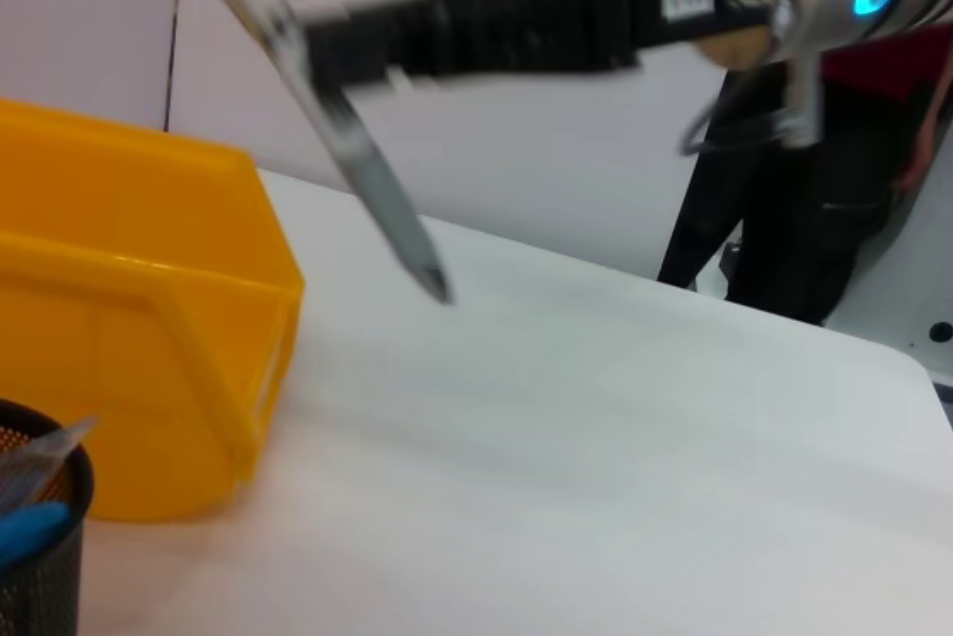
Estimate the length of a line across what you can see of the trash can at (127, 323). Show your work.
True size ≈ 17.6 cm
Edge pixels: (127, 127), (127, 520)
Size in pixels = 520 − 127 = 393 px
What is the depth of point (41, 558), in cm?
25.3
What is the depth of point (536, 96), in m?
0.77
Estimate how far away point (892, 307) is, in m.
2.02
